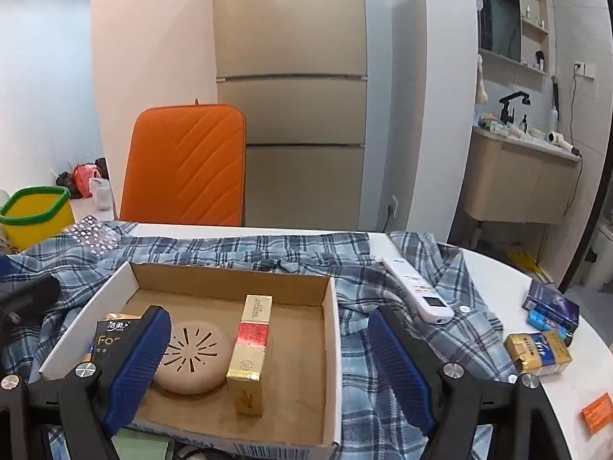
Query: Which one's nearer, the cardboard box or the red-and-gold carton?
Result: red-and-gold carton
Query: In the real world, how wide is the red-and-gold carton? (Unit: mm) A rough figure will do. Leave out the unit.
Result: 23
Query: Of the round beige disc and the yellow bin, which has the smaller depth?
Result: round beige disc
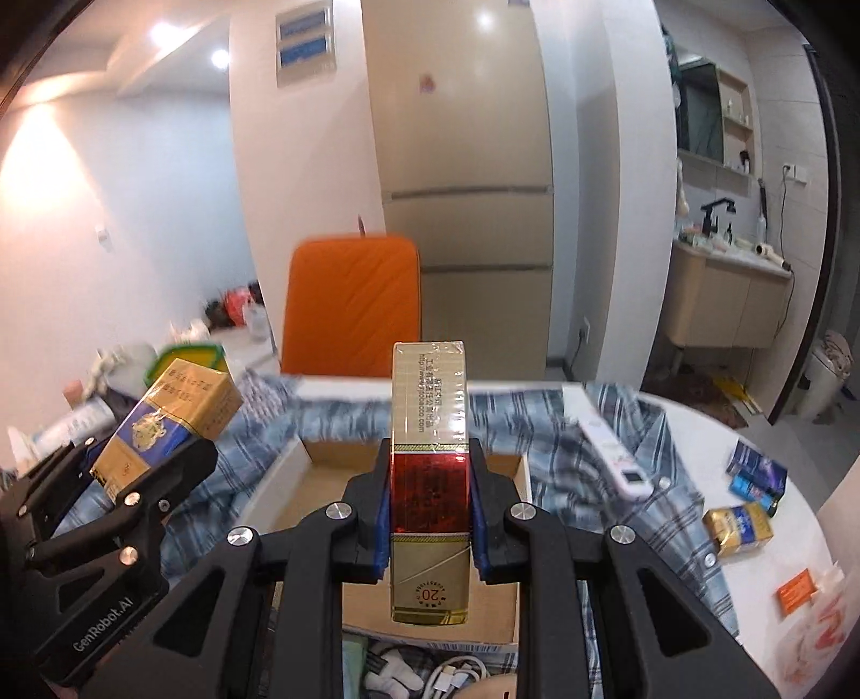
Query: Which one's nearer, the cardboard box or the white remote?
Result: white remote
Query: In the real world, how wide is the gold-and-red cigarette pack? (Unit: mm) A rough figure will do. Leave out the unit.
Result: 25
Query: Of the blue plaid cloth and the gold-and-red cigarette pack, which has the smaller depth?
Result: gold-and-red cigarette pack
